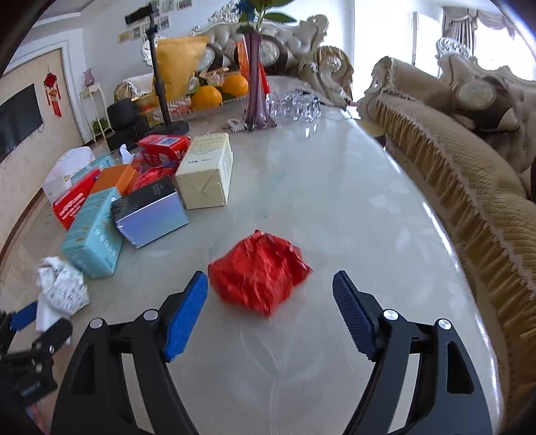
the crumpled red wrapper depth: 11.8 cm
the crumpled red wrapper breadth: 5.4 cm
